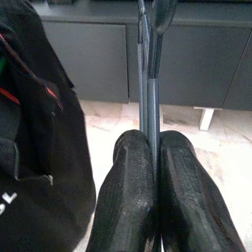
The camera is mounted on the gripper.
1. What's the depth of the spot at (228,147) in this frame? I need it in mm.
around 937 millimetres
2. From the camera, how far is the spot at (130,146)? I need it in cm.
around 7.5 centimetres
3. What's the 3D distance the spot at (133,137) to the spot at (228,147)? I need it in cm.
around 97.5 centimetres
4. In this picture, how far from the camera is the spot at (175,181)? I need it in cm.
around 6.2 centimetres
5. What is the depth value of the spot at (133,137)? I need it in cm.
around 8.1 centimetres
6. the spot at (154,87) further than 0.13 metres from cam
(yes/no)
no
